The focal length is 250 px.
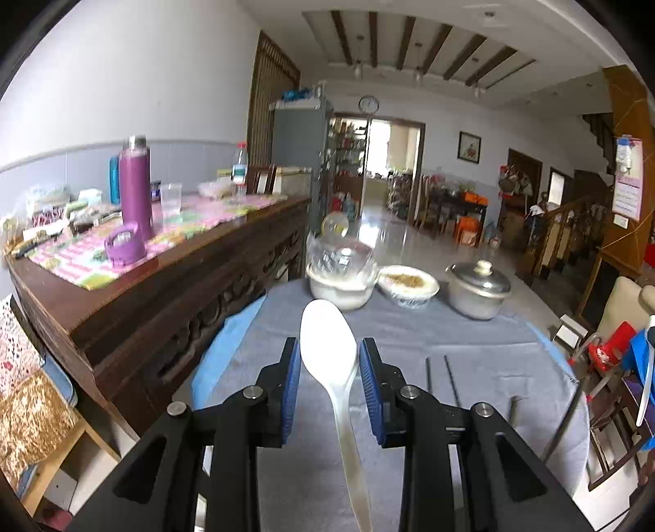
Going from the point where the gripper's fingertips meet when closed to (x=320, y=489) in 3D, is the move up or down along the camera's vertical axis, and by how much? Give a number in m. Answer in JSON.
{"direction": "down", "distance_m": 0.220}

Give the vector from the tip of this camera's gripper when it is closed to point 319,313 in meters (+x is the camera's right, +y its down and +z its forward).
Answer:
(-0.004, -0.017, 0.008)

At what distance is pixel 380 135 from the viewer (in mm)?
4175

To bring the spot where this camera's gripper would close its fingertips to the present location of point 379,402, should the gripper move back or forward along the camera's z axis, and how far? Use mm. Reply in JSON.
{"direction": "back", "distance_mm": 54}

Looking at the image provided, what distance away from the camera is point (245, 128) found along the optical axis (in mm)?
2079

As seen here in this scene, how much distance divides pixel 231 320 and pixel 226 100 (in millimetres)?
2089

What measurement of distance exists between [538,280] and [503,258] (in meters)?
1.17

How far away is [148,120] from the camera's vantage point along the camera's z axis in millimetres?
947

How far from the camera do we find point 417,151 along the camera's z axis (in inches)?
157.61

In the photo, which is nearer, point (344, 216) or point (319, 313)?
point (319, 313)

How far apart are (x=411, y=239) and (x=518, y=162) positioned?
312.2 centimetres

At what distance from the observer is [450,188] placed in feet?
12.19

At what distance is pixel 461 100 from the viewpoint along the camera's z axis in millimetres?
3300

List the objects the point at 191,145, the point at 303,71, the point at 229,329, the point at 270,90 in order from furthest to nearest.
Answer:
the point at 303,71
the point at 270,90
the point at 191,145
the point at 229,329

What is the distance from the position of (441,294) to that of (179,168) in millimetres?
1711

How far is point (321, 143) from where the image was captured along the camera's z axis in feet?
8.63

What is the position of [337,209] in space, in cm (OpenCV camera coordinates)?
(18.9, -125.0, 426.5)

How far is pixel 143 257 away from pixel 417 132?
16.522 feet

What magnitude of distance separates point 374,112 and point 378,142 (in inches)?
24.28

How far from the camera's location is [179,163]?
1.35 m

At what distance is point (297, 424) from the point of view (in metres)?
0.32

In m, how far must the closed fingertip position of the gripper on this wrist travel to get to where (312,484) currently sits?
0.24

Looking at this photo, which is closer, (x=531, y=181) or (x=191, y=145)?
(x=191, y=145)

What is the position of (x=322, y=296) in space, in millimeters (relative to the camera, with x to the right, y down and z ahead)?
(-10, 37, 599)

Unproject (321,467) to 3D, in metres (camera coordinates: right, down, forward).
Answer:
(-0.007, 0.240, 0.259)

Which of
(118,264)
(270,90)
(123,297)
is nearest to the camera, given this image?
(123,297)

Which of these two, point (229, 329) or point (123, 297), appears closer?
point (123, 297)
